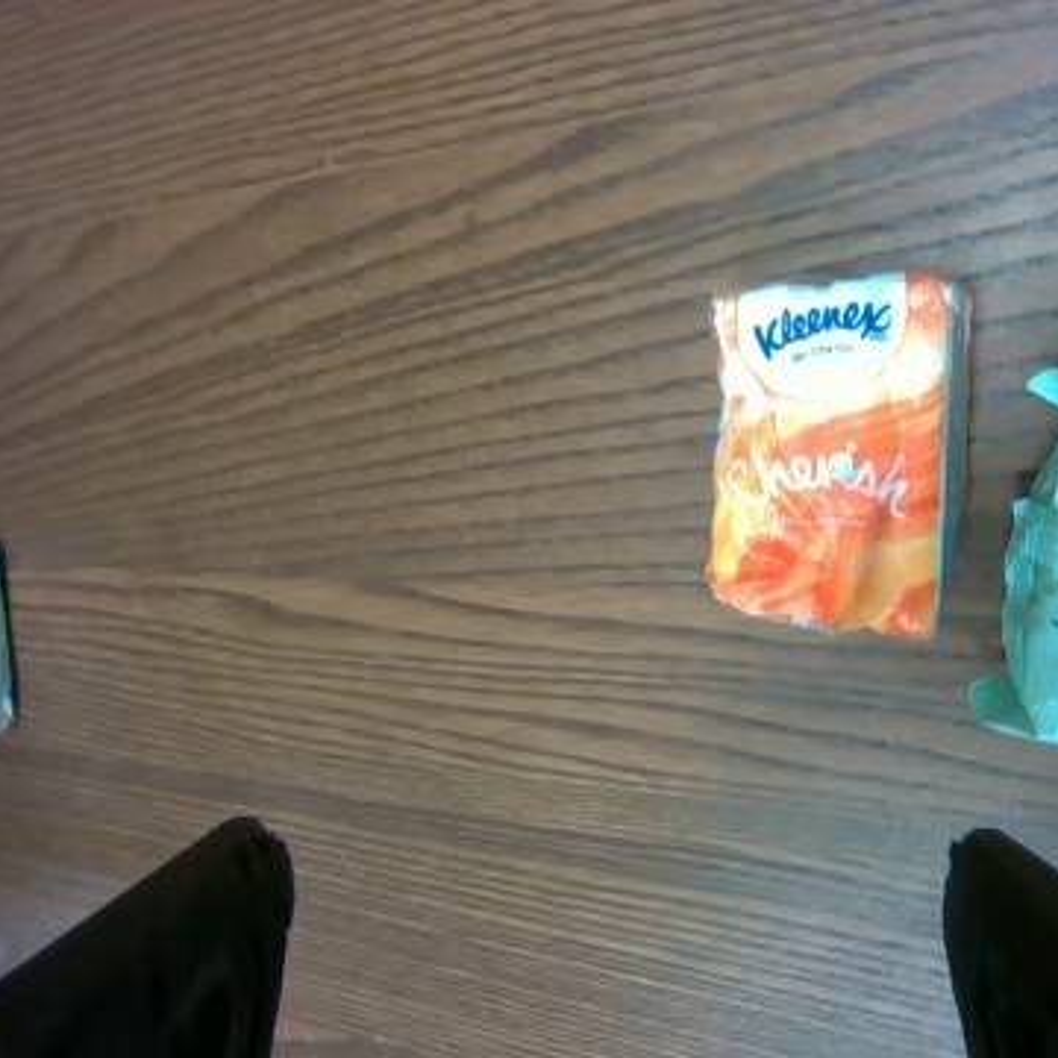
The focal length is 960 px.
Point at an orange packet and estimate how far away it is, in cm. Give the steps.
Pixel: (839, 365)
Edge pixels: (834, 631), (842, 284)
Size in pixels = √((842 − 834)² + (631 − 284)²) = 347 px
Actual size ≈ 7.4 cm
Distance = focal length × actual size ÷ size in pixels = 960 × 7.4 ÷ 347 = 20.5 cm
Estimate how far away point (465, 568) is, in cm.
27.7
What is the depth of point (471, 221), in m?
0.26
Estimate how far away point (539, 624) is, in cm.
27.0
